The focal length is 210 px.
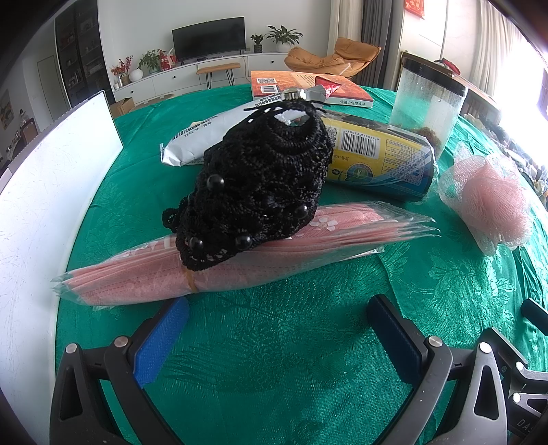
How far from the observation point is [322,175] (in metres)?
0.08

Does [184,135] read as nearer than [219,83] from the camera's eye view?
Yes

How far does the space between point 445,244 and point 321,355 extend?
0.13 meters

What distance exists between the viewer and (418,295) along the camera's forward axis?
110mm

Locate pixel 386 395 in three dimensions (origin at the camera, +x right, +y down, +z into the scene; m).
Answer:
(0.059, 0.086, 0.077)

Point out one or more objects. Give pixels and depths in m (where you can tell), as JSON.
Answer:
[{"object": "black crocheted beaded pouch", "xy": [260, 185], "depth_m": 0.066}, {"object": "pink mesh bath pouf", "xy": [490, 202]}, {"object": "orange book", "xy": [308, 87]}, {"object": "black lid", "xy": [435, 75]}, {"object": "white board", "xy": [41, 192]}, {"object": "white packet", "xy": [206, 134], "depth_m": 0.106}]

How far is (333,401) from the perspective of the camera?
0.258ft

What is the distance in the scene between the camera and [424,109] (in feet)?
0.52

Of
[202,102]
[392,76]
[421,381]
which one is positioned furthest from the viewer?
[392,76]

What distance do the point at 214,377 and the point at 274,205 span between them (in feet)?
0.29

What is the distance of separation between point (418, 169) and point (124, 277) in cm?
19.4

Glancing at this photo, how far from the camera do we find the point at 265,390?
0.08 meters

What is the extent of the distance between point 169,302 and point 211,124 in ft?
0.33

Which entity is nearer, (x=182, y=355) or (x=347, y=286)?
(x=182, y=355)

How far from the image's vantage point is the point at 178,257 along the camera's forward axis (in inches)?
3.63

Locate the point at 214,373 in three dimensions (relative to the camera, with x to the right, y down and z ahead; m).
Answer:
(-0.032, 0.071, 0.088)

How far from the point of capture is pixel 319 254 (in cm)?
8.1

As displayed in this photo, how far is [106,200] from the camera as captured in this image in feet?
0.54
